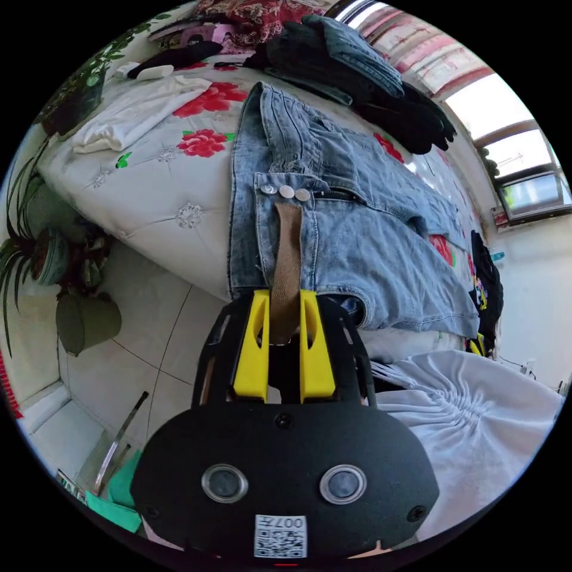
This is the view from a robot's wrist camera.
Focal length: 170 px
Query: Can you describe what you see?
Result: A gripper with yellow fingers holds a brown strip over light blue denim clothing spread on a white bed with red flowers, with more clothes piled behind it and potted plants to the left.
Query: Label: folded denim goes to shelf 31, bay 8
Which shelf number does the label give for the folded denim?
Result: The label says folded denim goes to shelf 31.
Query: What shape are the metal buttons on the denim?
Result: Round
Query: i need the depth for the light blue denim jeans at pixel (333, 232)
Result: 25.6 cm
Query: What's the straight distance from the surface at (187, 164) over to the light blue denim jeans at pixel (333, 232)?
Result: 29.4 cm
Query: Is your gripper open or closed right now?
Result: Partly closed, holding a brown strip
